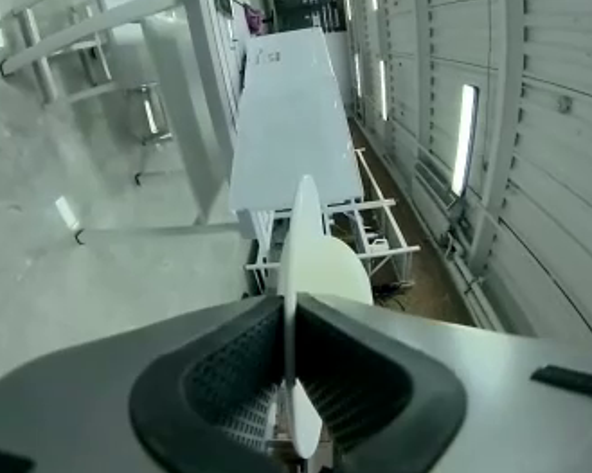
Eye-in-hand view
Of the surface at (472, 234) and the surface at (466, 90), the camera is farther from the surface at (472, 234).
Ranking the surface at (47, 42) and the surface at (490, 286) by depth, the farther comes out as the surface at (490, 286).
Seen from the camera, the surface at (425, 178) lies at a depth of 4.0 m.
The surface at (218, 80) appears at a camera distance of 0.5 m.
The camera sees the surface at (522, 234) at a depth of 2.3 m.
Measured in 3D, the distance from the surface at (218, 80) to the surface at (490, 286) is 3.8 m.
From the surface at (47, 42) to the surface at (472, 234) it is 4.2 m.
